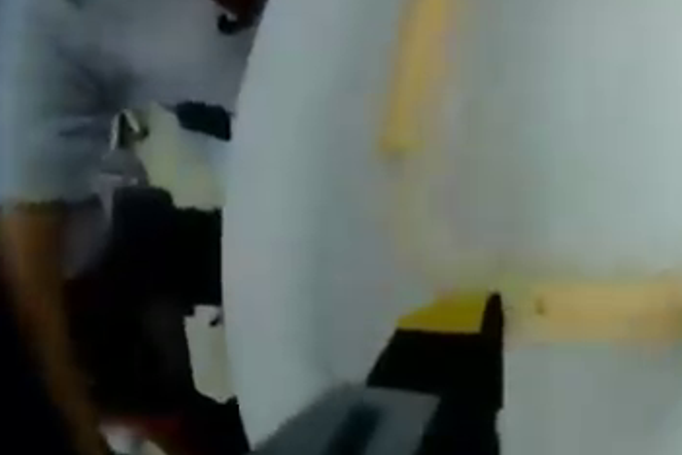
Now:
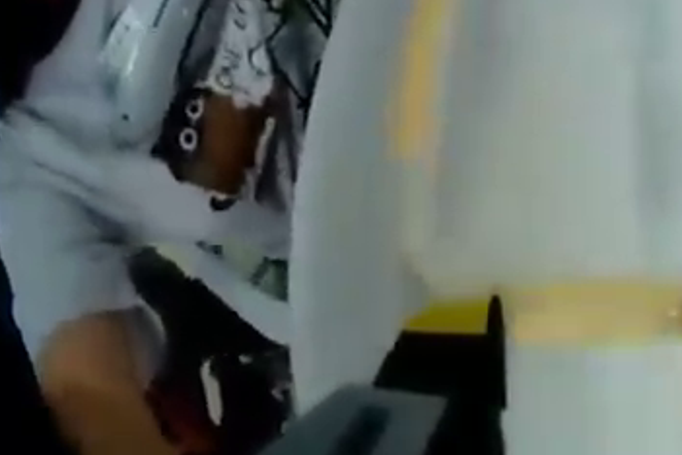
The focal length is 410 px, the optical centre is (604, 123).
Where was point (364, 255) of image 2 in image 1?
out of view
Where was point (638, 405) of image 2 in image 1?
out of view
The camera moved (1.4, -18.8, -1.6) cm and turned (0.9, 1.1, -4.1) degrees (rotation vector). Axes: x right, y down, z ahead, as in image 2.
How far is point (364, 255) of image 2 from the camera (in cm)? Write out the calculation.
Same point in image 1: out of view, so can't triangulate
Depth by eye ≈ 18.9 cm
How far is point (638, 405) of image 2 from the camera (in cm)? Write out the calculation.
Same point in image 1: out of view, so can't triangulate
Depth by eye ≈ 17.1 cm
